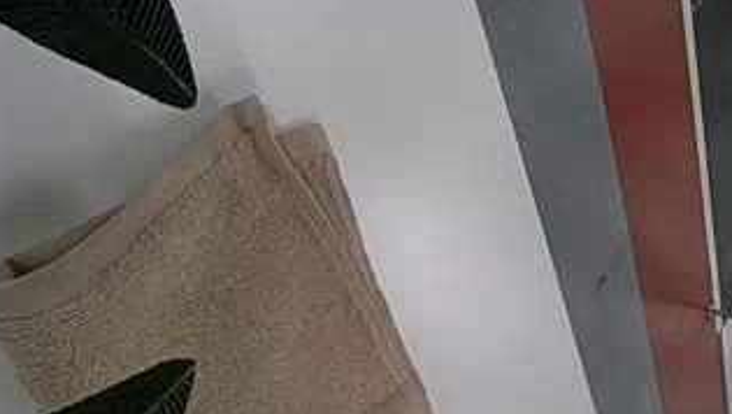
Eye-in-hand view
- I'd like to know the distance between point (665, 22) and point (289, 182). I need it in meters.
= 2.563
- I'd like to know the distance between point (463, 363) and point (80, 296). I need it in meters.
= 0.264
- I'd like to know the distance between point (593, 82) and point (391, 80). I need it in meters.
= 1.883
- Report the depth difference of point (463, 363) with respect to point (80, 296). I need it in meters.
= 0.156
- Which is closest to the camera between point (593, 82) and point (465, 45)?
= point (465, 45)
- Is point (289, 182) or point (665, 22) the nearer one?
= point (289, 182)
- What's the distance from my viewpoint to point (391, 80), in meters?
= 0.311
